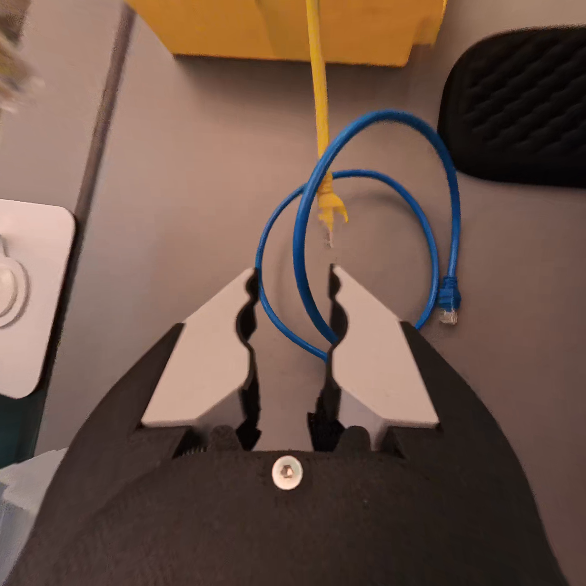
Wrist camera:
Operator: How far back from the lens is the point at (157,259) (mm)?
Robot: 284 millimetres
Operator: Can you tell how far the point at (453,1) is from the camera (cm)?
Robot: 24 centimetres
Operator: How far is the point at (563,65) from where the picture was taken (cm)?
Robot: 20 centimetres
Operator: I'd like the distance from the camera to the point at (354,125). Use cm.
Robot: 14 centimetres
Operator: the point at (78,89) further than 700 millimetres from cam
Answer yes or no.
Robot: no
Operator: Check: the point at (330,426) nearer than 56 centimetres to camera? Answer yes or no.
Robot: yes
